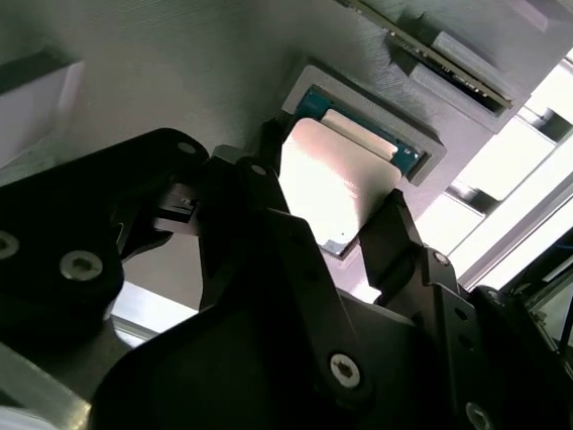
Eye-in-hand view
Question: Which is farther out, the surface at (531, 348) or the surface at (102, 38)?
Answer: the surface at (102, 38)

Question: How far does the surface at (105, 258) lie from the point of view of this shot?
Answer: 7.0 centimeters

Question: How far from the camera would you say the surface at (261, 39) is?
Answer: 12.9 centimeters

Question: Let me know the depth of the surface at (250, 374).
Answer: 6.6 centimeters

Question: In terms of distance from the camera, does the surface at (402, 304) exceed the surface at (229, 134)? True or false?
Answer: false

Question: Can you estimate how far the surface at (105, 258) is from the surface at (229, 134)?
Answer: 8.7 centimeters

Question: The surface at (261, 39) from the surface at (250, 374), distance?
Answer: 10.5 centimeters

